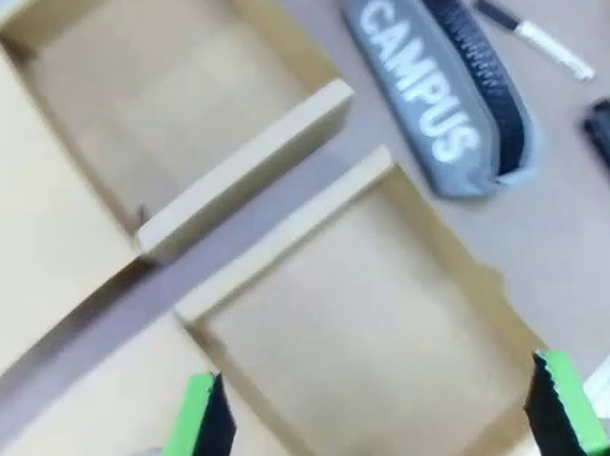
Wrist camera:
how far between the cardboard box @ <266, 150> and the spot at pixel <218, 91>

roughly 0.132 m

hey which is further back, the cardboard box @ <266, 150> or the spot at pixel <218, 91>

the spot at pixel <218, 91>

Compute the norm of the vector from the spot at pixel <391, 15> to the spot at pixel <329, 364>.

roughly 0.298 m

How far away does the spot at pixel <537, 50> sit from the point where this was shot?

roughly 0.480 m

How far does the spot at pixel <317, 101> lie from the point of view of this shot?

roughly 0.353 m

